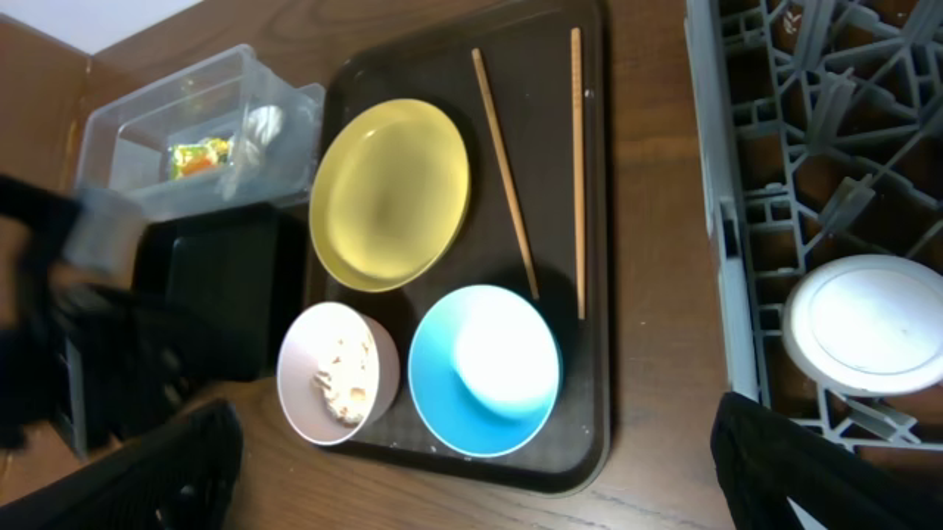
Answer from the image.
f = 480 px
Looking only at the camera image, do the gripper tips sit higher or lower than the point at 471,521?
higher
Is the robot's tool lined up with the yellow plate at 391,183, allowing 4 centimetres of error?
no
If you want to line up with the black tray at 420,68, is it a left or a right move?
left
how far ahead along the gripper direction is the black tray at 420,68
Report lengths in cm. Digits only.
43.4
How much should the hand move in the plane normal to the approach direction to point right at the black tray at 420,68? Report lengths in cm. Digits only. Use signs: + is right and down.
(-4.9, -5.1)
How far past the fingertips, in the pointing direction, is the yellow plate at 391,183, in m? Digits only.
0.379
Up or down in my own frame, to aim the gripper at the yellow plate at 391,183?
down
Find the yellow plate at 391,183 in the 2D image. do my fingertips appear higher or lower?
lower
